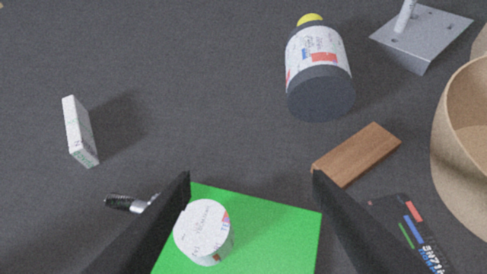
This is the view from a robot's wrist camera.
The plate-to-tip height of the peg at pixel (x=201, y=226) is 3cm.
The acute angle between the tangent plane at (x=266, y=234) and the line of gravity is 90°.
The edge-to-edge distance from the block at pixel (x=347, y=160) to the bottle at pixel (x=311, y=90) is 2cm.
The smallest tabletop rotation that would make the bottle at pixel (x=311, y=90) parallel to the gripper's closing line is 85°.
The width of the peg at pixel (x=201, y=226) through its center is 4cm.
